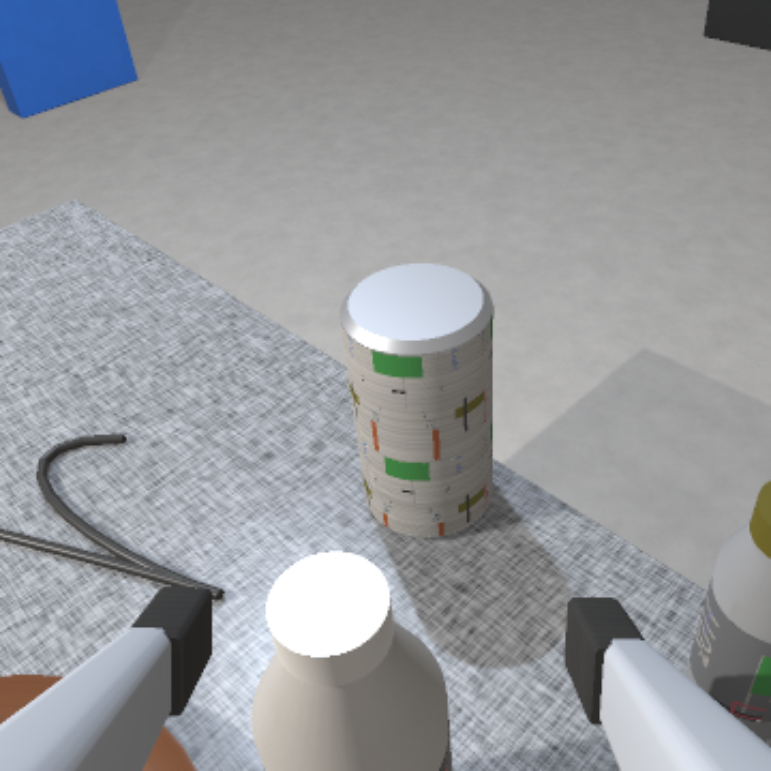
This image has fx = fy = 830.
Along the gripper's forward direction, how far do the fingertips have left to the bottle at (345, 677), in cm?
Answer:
~3.9 centimeters
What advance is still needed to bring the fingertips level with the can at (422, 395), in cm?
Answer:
~19.5 centimeters
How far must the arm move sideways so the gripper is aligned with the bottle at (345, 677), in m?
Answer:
Left by 0.011 meters
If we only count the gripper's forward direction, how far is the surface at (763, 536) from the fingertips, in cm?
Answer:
~11.1 centimeters
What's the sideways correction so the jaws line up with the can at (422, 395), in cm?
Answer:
Right by 1.1 centimeters
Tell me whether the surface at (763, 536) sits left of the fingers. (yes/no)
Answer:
No
